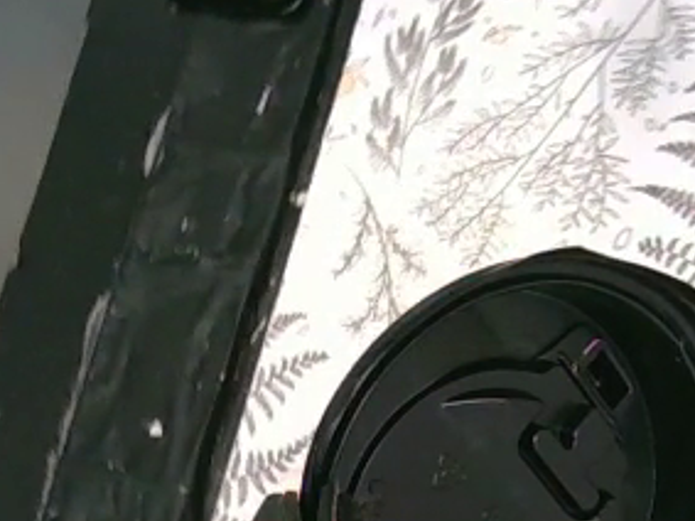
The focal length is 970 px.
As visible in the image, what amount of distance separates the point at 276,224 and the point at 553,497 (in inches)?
10.43

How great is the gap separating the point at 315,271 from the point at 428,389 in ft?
0.791

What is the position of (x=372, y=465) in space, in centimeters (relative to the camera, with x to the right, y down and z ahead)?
(0.4, 3.3, 15.2)

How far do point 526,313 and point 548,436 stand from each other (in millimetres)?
21

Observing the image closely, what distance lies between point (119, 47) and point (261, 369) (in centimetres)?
17.8

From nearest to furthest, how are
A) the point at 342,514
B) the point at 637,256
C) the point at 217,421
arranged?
the point at 342,514
the point at 637,256
the point at 217,421

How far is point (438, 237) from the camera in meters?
0.386

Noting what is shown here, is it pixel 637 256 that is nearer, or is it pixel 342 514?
pixel 342 514

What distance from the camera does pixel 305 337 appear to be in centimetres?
38.7

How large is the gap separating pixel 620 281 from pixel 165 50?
33.8cm

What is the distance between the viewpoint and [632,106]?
382mm

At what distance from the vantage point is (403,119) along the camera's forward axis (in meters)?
0.408

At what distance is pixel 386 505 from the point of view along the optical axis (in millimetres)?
151

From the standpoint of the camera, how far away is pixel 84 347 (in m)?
0.414

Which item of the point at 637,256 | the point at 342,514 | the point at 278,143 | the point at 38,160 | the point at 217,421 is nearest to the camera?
the point at 342,514

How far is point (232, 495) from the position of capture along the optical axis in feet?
1.217

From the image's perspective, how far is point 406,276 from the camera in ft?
1.259

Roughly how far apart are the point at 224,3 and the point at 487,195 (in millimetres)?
156

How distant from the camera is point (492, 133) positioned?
0.395 meters

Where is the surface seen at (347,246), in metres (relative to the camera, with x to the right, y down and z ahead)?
(0.000, -0.005, 0.395)

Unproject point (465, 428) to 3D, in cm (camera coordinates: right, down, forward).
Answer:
(2.0, 2.8, 15.9)

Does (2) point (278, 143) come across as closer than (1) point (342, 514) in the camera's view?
No

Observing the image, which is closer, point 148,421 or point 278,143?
point 148,421
